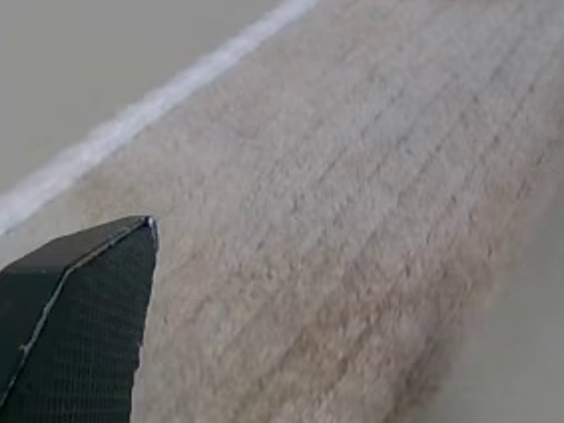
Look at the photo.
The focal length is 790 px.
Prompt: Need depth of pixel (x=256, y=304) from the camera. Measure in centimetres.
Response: 14 centimetres

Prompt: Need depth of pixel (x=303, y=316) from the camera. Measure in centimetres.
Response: 14 centimetres

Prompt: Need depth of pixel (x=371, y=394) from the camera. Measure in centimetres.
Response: 13 centimetres

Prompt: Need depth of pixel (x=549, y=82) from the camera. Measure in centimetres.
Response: 20 centimetres

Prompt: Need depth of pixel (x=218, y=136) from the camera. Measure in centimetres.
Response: 19 centimetres

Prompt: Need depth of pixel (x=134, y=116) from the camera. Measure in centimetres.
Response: 20 centimetres

